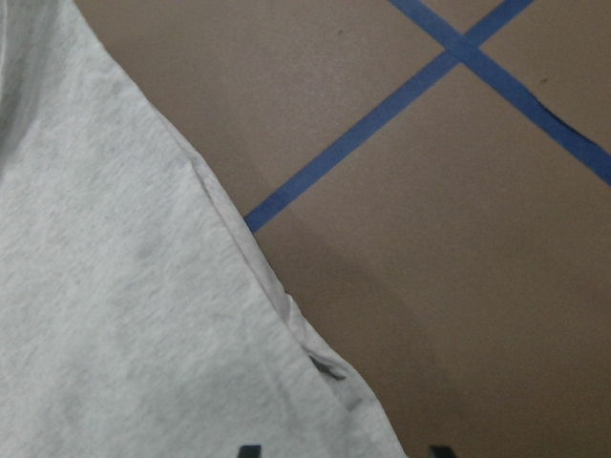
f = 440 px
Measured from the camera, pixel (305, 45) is 24 cm away.
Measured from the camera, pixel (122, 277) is 20 cm away.
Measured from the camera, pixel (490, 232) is 18 cm away.
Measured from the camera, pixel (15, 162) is 24 cm away.
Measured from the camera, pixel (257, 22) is 25 cm away.
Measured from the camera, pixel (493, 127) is 19 cm away.
